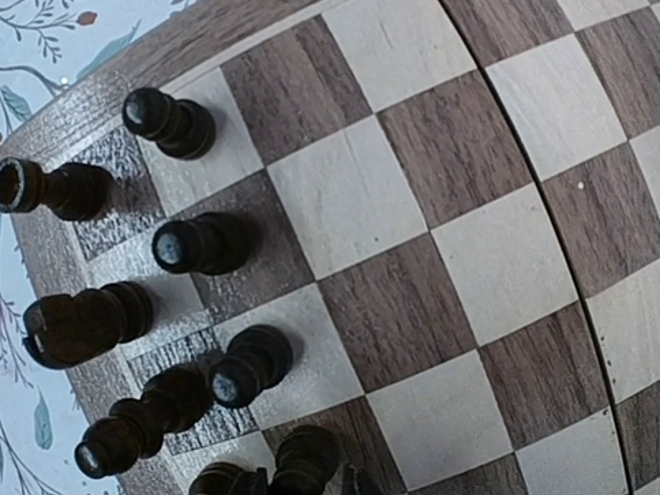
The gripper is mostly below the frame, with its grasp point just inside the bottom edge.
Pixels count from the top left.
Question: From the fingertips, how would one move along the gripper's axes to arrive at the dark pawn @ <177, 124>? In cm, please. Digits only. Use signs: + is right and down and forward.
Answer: -2.8, -7.0, +3.9

